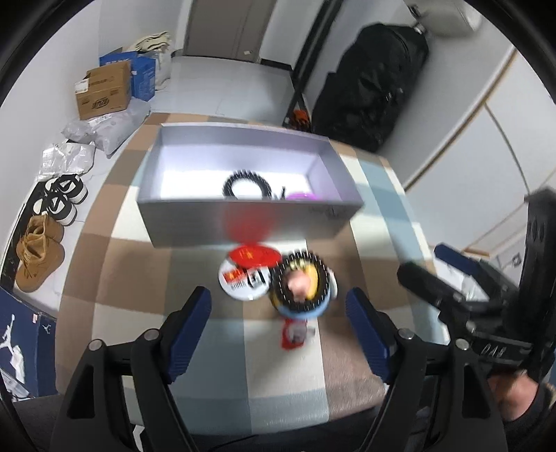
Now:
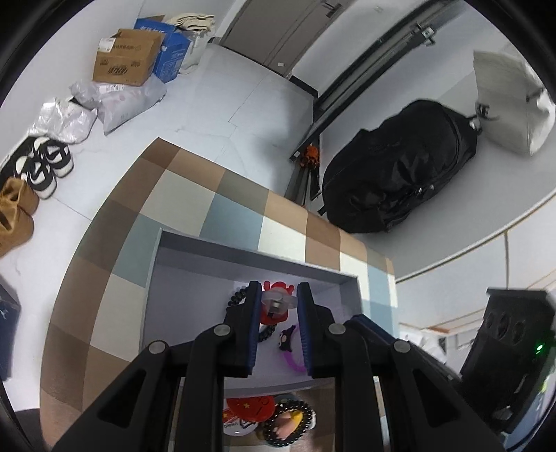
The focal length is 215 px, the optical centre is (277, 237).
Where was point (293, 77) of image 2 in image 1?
[263, 59]
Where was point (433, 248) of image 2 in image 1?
[425, 142]
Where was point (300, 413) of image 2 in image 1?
[312, 266]
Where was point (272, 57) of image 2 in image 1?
[237, 49]
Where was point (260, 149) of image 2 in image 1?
hidden
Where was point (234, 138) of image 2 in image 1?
hidden
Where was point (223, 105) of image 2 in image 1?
[207, 102]
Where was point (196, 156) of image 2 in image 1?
[185, 114]
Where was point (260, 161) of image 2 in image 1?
hidden
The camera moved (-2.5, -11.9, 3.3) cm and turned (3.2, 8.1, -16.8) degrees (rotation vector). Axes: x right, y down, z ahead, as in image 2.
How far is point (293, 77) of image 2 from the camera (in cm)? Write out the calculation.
Match in image 1: (263, 59)
Lens distortion: too large to triangulate
Depth ~ 179.3 cm
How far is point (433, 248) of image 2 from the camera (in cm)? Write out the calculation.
Match in image 1: (425, 142)
Lens distortion: too large to triangulate
Depth ~ 39.1 cm
